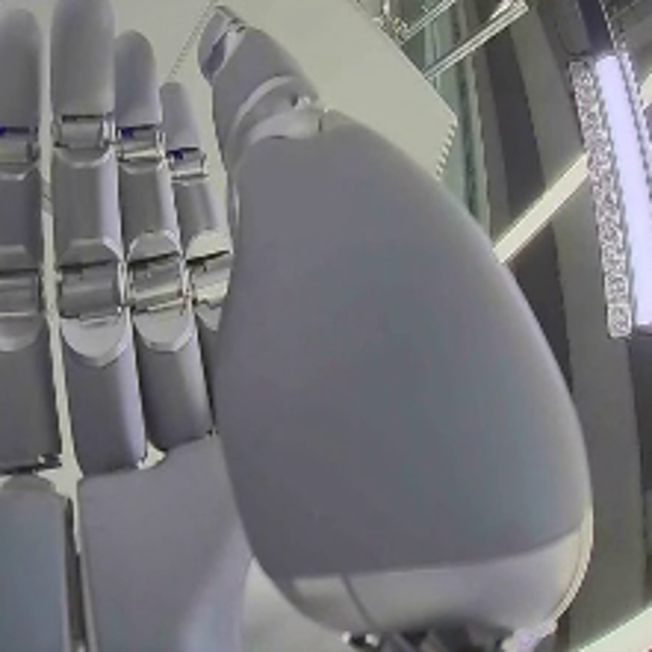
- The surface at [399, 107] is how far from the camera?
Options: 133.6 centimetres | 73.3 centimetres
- 133.6 centimetres
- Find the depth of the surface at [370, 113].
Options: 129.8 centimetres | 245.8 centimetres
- 129.8 centimetres
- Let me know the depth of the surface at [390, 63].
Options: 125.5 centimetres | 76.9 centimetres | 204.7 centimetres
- 125.5 centimetres
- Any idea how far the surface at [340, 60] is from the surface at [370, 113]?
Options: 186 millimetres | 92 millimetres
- 186 millimetres
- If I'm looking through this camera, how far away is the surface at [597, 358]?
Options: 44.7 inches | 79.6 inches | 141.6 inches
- 79.6 inches
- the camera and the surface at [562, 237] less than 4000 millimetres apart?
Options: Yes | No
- Yes
